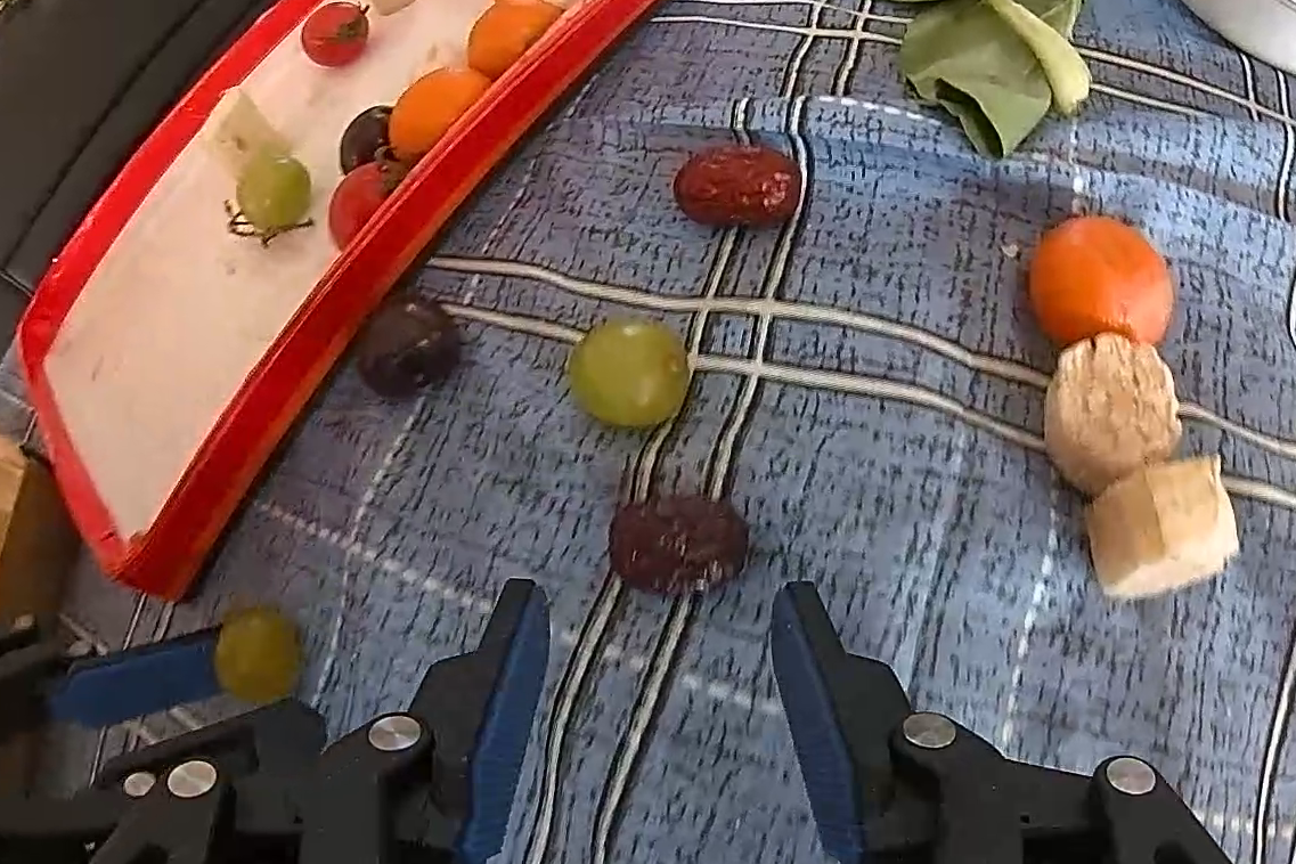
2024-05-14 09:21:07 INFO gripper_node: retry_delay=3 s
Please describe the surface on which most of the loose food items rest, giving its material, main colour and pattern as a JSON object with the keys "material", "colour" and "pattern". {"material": "cloth", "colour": "blue", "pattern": "crossing pale lines"}
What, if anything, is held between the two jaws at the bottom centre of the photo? Nothing at all.
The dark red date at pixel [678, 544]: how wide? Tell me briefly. About 0.8 in, judging by the image.
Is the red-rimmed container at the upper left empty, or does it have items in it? The red-rimmed container has several items in it.
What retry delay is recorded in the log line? The recorded retry delay is 3 s.
